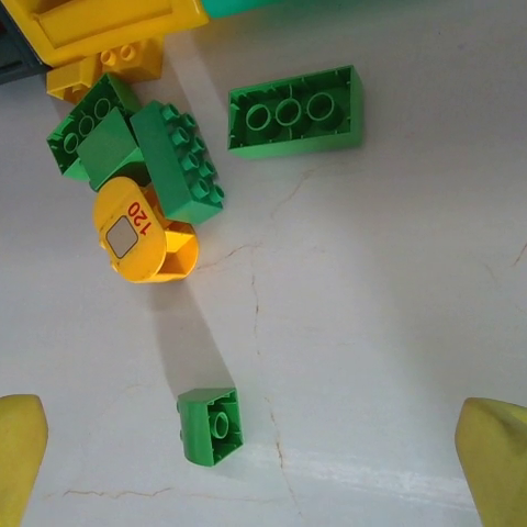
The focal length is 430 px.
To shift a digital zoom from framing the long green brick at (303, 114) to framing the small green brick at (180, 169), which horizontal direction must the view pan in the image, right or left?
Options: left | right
left
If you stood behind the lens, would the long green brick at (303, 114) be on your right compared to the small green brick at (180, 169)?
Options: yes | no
yes
